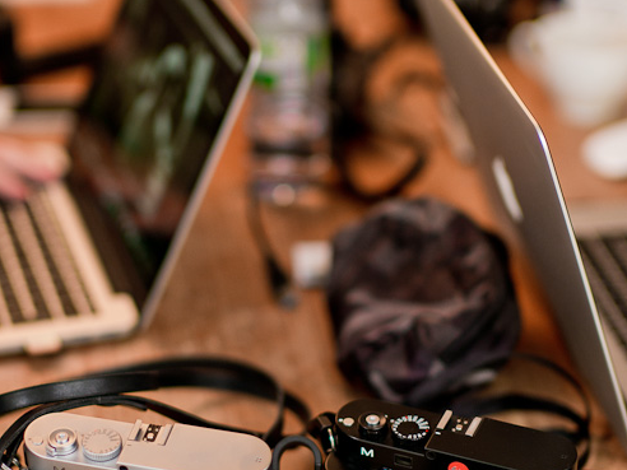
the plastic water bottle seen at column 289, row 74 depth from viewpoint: 1091 millimeters.
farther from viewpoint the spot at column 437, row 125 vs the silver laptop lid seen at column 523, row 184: The spot at column 437, row 125.
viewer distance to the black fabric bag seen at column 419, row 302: 901 millimeters.
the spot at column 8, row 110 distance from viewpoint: 1218 millimeters.
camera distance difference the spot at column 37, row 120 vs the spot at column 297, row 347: 258 millimeters.
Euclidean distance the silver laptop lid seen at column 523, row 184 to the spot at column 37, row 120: 508 millimeters.
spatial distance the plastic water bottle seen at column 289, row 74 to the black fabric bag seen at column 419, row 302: 262 millimeters.
